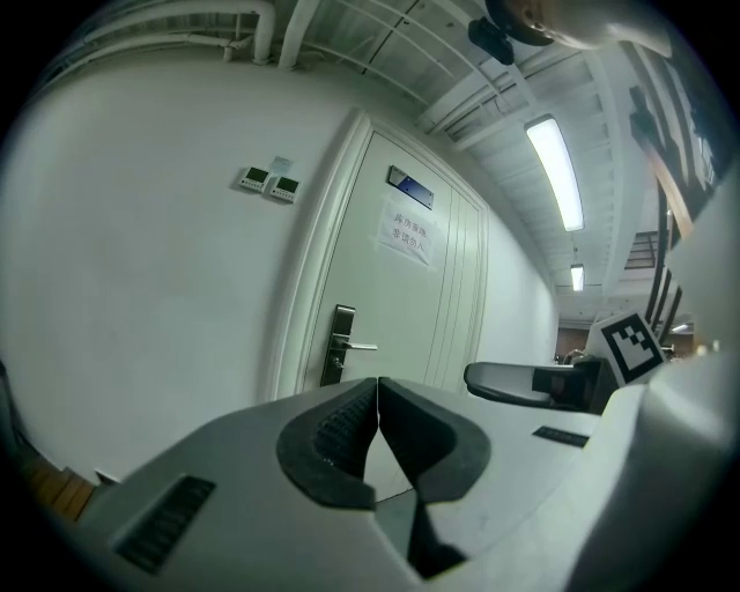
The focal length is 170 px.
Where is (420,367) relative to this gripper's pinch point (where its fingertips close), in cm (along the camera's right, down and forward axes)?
(22.0, 29.4, 66.7)

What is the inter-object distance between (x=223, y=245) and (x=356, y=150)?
636 millimetres

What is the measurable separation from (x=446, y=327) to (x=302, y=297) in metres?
0.719

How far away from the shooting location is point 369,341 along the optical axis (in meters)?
0.657

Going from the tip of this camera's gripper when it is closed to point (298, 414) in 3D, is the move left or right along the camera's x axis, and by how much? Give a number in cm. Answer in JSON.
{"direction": "left", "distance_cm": 3.9}

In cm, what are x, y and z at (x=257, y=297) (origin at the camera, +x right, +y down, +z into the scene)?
(-34.8, 1.1, 47.4)

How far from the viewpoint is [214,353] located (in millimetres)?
403

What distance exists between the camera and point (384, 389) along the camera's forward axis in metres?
0.094

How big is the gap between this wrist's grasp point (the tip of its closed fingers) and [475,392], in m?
0.107

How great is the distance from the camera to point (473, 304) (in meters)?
0.987

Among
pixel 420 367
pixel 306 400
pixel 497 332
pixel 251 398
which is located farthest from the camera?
pixel 497 332

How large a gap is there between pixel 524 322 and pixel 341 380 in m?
1.972

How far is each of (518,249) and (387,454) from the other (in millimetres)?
2105

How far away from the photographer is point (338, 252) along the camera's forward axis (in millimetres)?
606

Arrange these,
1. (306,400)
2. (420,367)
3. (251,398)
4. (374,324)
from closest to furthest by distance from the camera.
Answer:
(306,400)
(251,398)
(374,324)
(420,367)

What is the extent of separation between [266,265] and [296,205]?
0.751ft

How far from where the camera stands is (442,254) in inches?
33.88

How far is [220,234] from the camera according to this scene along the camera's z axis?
1.373 feet

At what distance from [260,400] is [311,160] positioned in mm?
869

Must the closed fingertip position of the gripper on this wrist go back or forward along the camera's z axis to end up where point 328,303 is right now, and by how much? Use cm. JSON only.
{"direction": "forward", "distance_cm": 47.7}

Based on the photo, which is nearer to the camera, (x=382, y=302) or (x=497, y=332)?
(x=382, y=302)

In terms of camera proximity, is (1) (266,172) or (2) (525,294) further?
(2) (525,294)

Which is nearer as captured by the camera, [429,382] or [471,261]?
[429,382]

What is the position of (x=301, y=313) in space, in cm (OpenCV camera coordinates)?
(-22.4, 6.3, 52.7)

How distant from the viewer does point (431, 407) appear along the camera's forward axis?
0.067 meters

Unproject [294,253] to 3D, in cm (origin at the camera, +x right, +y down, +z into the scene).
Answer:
(-25.1, -13.0, 52.8)

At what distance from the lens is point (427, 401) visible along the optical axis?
7.3 cm
